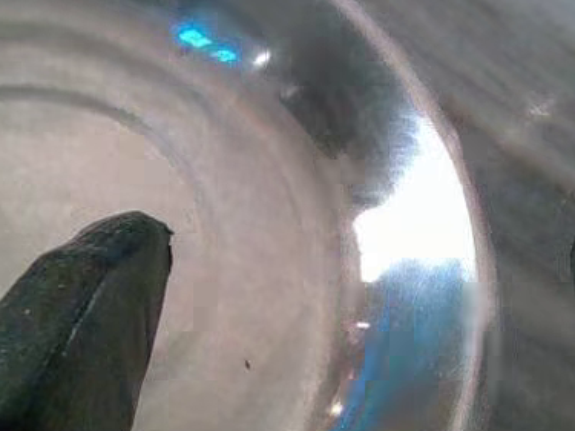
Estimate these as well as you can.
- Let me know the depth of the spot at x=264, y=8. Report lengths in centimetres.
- 14.1 centimetres
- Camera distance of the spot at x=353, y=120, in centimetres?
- 13.9 centimetres
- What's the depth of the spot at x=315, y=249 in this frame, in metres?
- 0.134 metres
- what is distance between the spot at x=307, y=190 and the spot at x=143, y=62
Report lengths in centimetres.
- 4.9 centimetres
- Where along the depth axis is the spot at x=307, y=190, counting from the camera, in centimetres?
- 13.8 centimetres
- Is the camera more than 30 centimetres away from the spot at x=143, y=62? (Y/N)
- N
